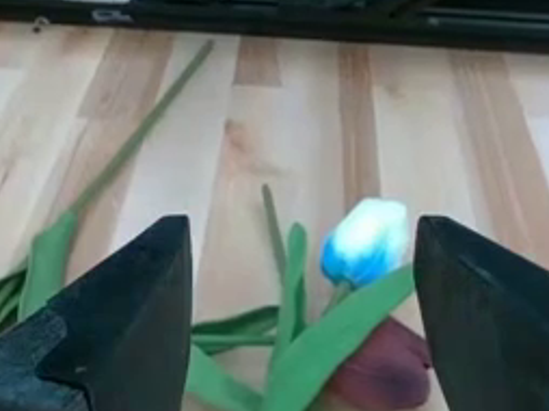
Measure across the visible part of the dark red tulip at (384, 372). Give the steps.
True size ≈ 3.0 cm
Opposite edges: (359, 349), (419, 405)
Size in pixels = √((419 - 359)² + (405 - 349)²) = 82 px
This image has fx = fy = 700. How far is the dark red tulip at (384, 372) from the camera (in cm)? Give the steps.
Distance from the camera = focal length × true size / size in pixels = 700 × 3.0 / 82 = 25.6 cm
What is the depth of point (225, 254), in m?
0.332
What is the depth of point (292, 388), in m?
0.244
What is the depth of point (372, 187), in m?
0.369
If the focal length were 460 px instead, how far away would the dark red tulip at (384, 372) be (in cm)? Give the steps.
Distance from the camera = focal length × true size / size in pixels = 460 × 3.0 / 82 = 16.8 cm
